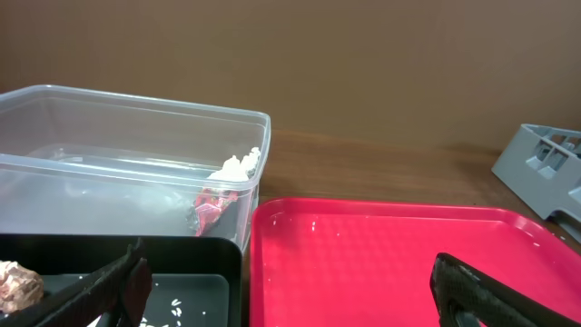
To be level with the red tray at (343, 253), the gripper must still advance 186 mm.
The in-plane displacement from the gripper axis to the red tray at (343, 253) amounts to 61 mm to the right and 167 mm down.
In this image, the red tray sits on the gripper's right.
